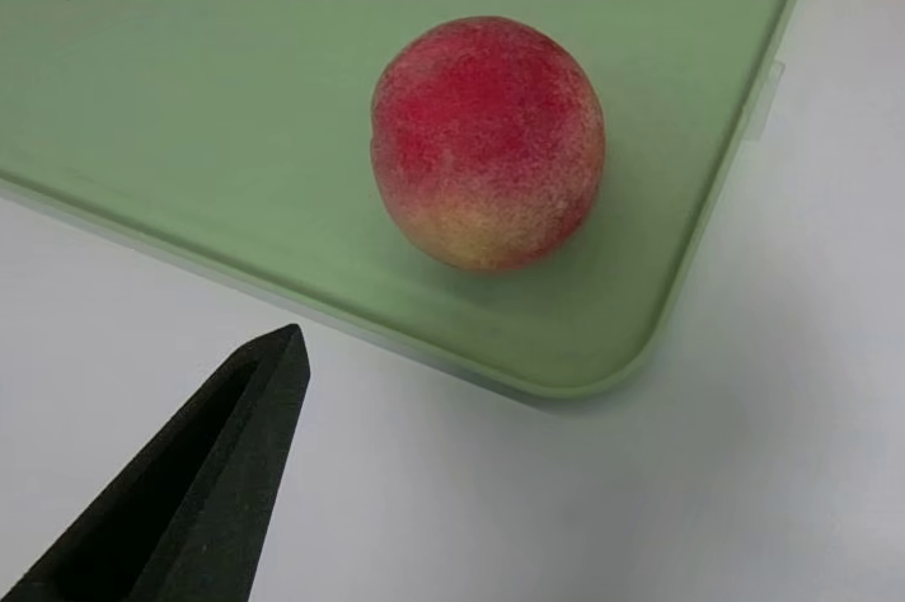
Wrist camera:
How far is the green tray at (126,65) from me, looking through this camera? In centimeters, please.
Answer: 33.4 cm
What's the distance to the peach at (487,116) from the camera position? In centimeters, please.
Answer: 22.3 cm
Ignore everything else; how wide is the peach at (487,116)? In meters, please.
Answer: 0.068 m
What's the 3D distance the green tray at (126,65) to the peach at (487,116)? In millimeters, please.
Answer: 200 mm
